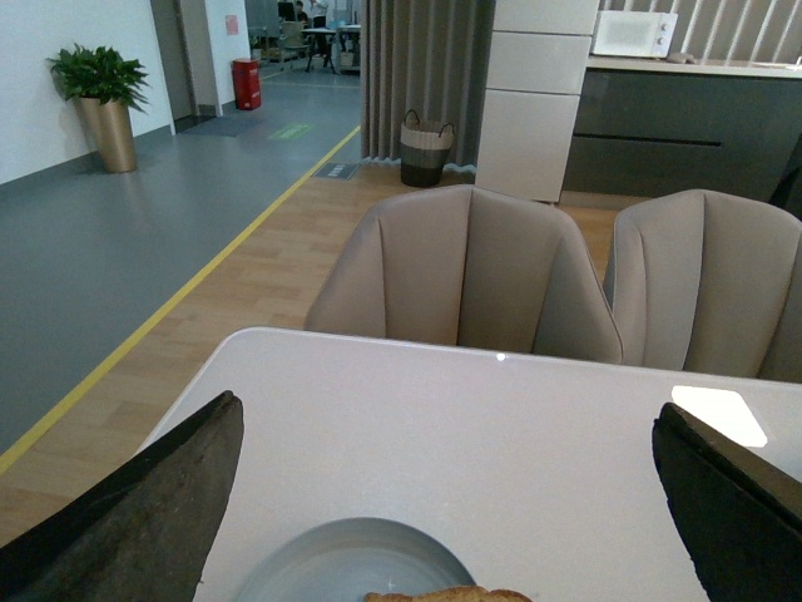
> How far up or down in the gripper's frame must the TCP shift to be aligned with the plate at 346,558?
The gripper's vertical error to the plate at 346,558, expressed in its own frame, is 33.3 cm down.
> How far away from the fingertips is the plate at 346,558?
The fingertips are 38.6 cm from the plate at 346,558.
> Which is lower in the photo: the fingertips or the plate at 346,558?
The plate at 346,558 is lower in the photo.
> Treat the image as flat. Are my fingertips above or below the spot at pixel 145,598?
In the image, the fingertips are above the spot at pixel 145,598.
